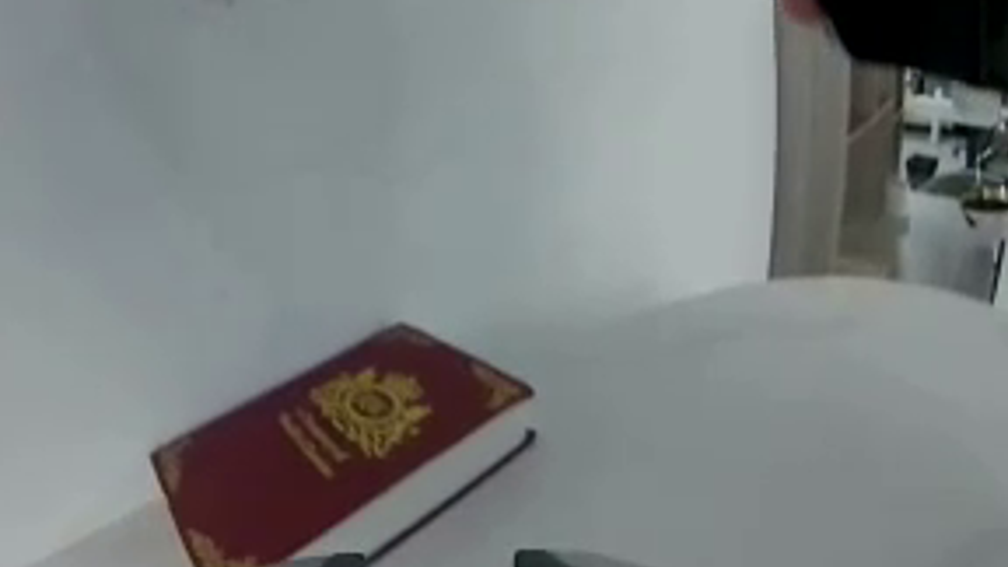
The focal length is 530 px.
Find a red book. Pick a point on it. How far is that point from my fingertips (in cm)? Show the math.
Where the fingertips would meet: at (469, 545), depth ~ 11.0 cm
Red book: at (369, 446), depth ~ 30.7 cm
Forward = object depth - fingertip depth = 30.7 - 11.0 = 19.7 cm
Right of the fingertips ~ -4.6 cm
Down from the fingertips ~ 3.2 cm
Distance = sqrt(forward**2 + right**2 + down**2) = sqrt(19.7**2 + (-4.6)**2 + 3.2**2) = 20.5 cm
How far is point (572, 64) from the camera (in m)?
0.497
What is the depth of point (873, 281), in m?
0.425
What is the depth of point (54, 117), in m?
0.259
